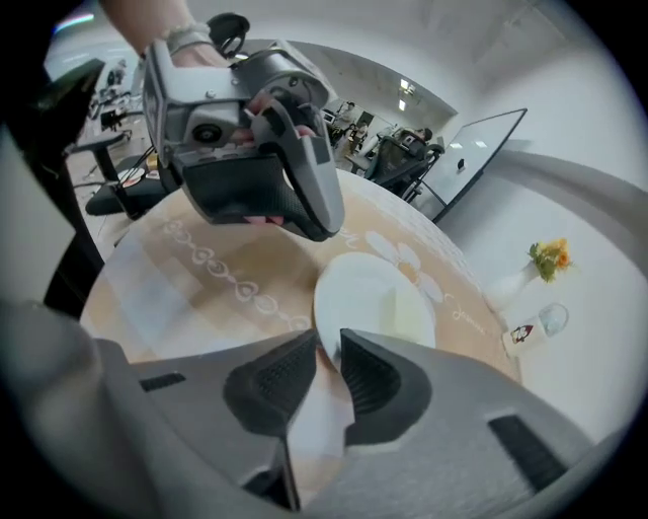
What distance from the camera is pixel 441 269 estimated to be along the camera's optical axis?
305 millimetres

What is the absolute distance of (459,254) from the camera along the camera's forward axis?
0.481 metres

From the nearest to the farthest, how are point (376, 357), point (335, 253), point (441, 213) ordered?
1. point (376, 357)
2. point (335, 253)
3. point (441, 213)

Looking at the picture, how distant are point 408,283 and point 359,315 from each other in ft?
0.312

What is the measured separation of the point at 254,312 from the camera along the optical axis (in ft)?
0.318

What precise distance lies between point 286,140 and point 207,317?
0.415 feet

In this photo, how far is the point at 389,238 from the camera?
0.278m

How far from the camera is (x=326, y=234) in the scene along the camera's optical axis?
0.119 meters

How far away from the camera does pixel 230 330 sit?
0.081 metres

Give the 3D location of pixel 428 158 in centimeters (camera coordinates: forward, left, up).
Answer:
(79.0, -67.6, 64.1)

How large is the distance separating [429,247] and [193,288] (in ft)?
1.505

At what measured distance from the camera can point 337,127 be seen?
3.323 meters

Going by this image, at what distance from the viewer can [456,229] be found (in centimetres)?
100.3

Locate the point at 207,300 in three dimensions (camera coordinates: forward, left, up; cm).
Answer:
(8.6, 8.2, -3.1)

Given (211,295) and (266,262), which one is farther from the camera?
(266,262)

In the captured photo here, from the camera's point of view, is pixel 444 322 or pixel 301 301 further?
pixel 444 322

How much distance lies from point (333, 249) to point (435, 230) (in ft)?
1.841

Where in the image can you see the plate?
[354,295]
